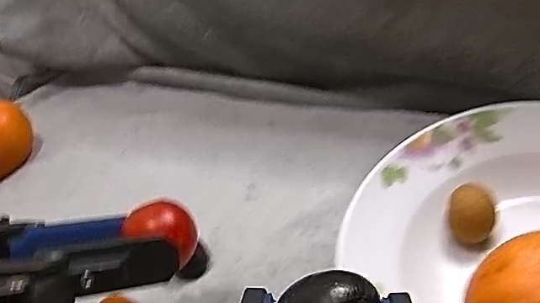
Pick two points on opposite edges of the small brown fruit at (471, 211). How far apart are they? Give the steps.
Actual size: about 3.1 cm
Edges: (471, 183), (471, 248)
Size in the image = 248 - 183 = 65 px
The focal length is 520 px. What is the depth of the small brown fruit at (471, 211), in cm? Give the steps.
Distance = focal length * actual size / size in the image = 520 * 3.1 / 65 = 24.8 cm
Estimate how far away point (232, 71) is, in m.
0.400
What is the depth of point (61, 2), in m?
0.426
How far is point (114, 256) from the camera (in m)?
0.166
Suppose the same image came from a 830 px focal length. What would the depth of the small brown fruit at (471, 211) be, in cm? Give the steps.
Distance = focal length * actual size / size in the image = 830 * 3.1 / 65 = 39.6 cm
